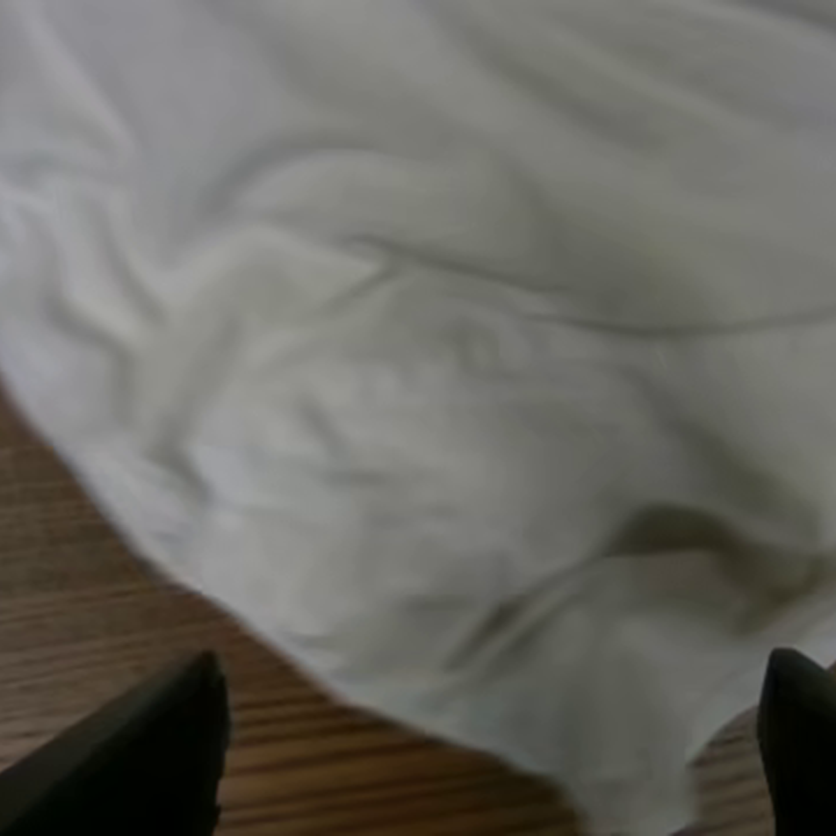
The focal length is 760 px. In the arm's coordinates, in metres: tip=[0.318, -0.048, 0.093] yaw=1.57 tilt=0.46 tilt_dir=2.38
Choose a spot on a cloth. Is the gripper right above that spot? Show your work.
Cloth: pixel (523, 465)
Spot straight below the gripper: (361, 499)
Error right in the picture ~ 0.045 m
Error up in the picture ~ 0.006 m
Picture right, in the arm's axes = (cos(yaw), sin(yaw)) = (cos(1.57), sin(1.57)) = (0.001, 1.000)
Picture up, in the arm's axes = (-sin(yaw), cos(yaw)) = (-1.000, 0.001)
Move = error right * picture right + error up * picture up = 0.045 * (0.001, 1.000) + 0.006 * (-1.000, 0.001) = (-0.006, 0.045) m
New position = tip + move = (0.318, -0.048) + (-0.006, 0.045) = (0.312, -0.003) m
Length of the move = sqrt((-0.006)**2 + 0.045**2) = 0.045 m
Lined up (within 0.02 m)? 0.045 >= 0.02, so no
